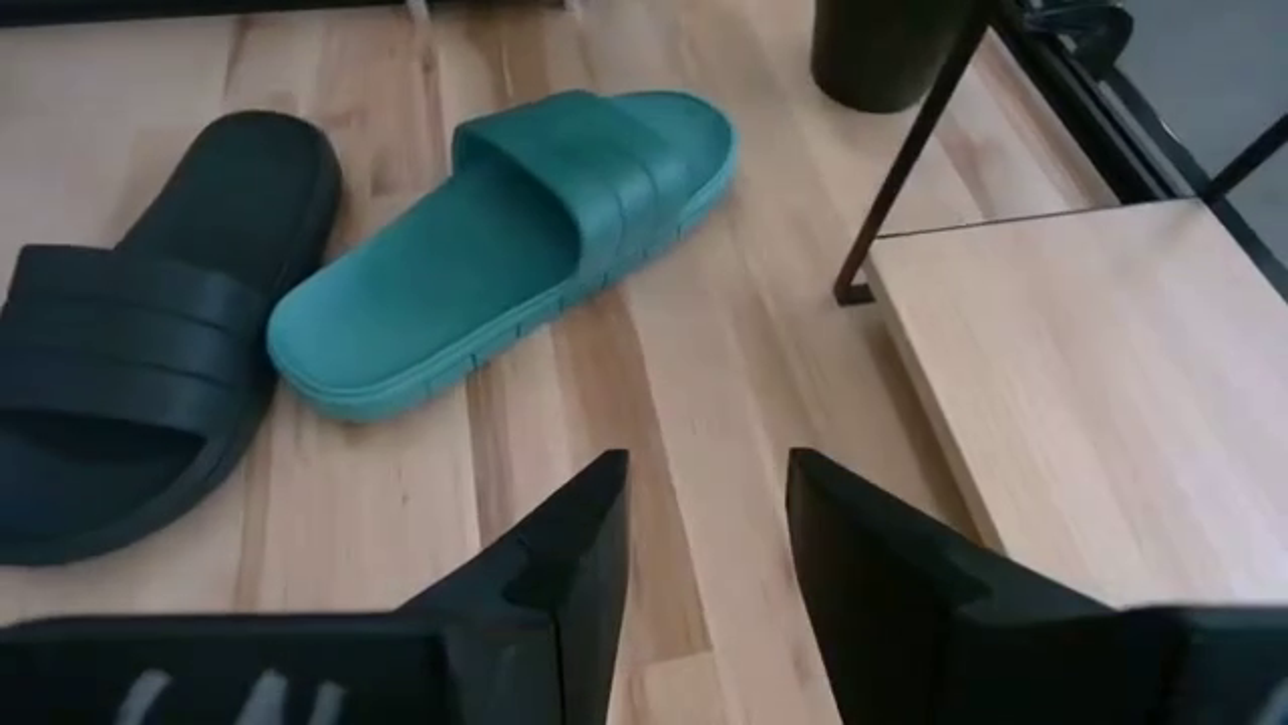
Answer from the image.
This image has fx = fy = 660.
**Question:** For someone facing the camera, would it be right to tell them the teal slide @ (x=504, y=242) is on their left compared to the black slide @ (x=141, y=323)?
**Answer:** Yes

**Question:** Consider two statements: the teal slide @ (x=504, y=242) is to the right of the black slide @ (x=141, y=323), and the teal slide @ (x=504, y=242) is to the left of the black slide @ (x=141, y=323). Which statement fails, the second claim or the first claim?
**Answer:** The second claim

**Question:** Which way should the camera pan to push the shelf board @ (x=1087, y=363) further from the centre of the view, left or right?
**Answer:** Left

